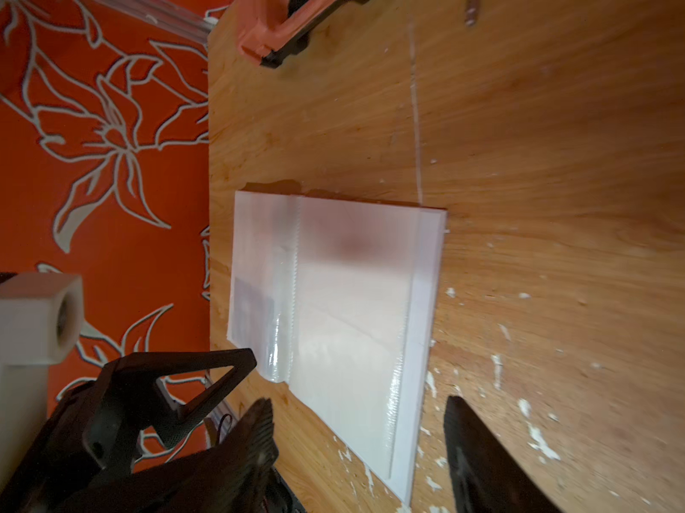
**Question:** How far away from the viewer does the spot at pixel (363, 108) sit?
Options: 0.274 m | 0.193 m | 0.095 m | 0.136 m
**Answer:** 0.274 m

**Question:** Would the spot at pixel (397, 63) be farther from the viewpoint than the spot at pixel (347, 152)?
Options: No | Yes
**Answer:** No

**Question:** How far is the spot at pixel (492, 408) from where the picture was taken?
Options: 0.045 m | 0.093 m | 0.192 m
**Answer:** 0.192 m

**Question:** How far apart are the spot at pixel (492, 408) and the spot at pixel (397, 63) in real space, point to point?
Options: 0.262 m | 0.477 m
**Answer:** 0.262 m

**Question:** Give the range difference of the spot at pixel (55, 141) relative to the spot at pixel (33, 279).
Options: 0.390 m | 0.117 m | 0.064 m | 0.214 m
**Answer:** 0.390 m

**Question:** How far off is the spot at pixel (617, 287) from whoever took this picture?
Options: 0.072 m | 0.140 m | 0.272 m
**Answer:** 0.140 m

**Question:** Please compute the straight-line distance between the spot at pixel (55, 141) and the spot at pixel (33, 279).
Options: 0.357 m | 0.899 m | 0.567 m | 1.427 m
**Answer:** 0.567 m

